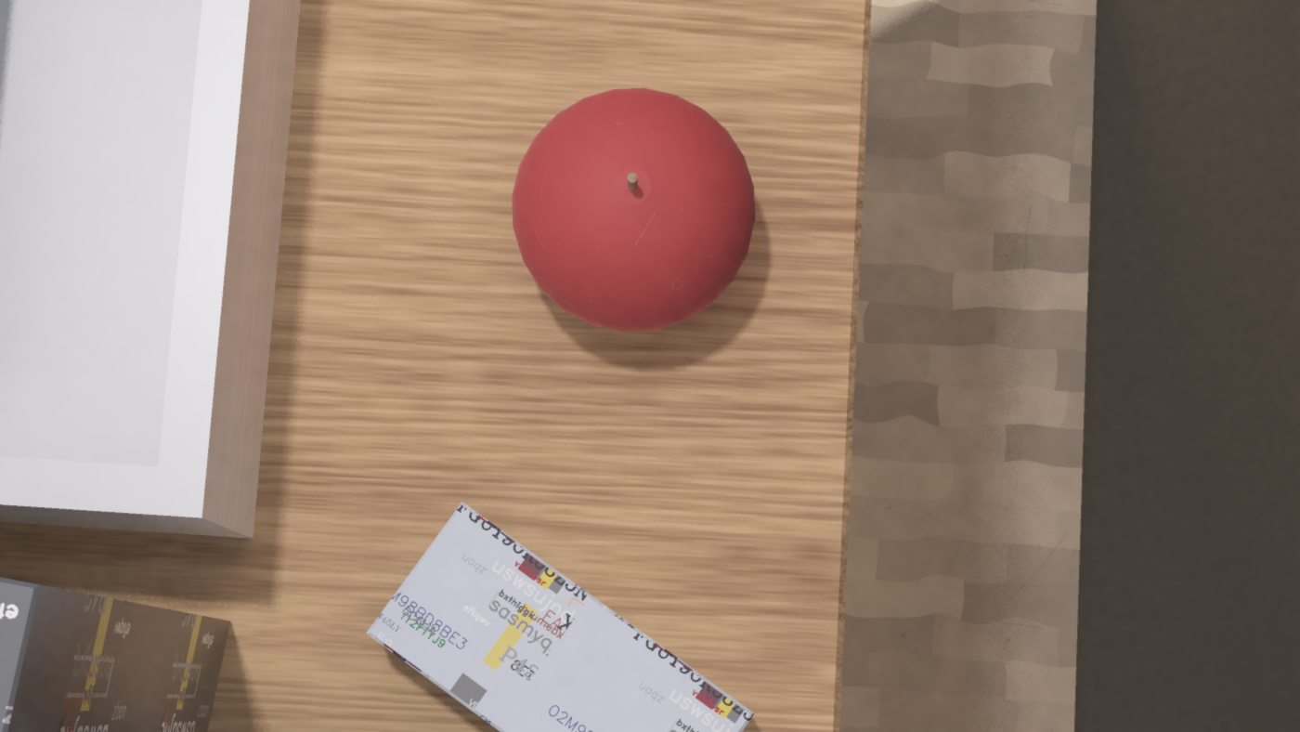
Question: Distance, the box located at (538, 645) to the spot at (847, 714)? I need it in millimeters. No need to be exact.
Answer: 895 mm.

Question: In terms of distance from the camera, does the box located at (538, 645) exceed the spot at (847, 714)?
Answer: No.

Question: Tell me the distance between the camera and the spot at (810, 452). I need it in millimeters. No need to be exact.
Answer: 663 mm.

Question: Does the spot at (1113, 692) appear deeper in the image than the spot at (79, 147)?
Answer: Yes.

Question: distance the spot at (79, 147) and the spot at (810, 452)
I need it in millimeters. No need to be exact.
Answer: 219 mm.

